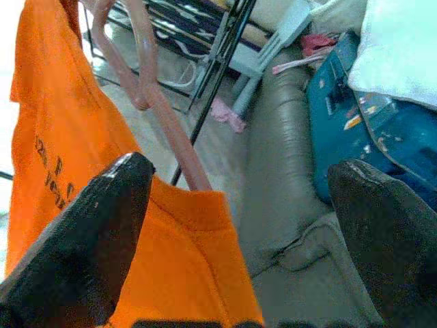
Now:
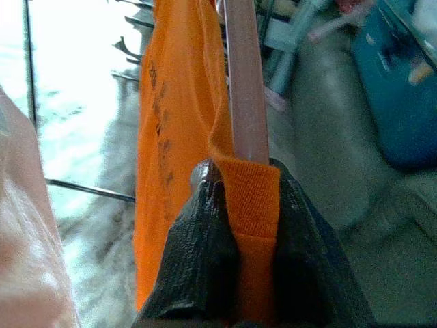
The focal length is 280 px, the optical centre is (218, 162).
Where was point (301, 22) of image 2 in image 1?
[269, 55]
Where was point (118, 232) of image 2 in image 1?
hidden
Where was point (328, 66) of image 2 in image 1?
[284, 99]
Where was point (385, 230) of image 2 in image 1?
[307, 258]
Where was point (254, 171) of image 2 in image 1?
moved
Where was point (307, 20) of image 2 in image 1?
[274, 54]
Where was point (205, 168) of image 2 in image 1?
moved
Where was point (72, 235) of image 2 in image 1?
out of view
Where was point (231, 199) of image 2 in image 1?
moved
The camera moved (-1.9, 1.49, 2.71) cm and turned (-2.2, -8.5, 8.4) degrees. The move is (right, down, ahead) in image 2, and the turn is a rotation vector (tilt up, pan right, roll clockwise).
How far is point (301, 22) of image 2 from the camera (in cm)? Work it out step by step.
In image 1: (269, 55)
Lens distortion: small
With the camera's turn undone = (269, 55) rotated by (2.2, 8.5, -8.4) degrees = (296, 29)
Shift in y = 29 − 22 = 7 px, too small to triangulate
Estimated depth ≈ 122.6 cm
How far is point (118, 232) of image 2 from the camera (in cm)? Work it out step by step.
In image 1: hidden, so can't triangulate
Estimated depth ≈ 82.6 cm
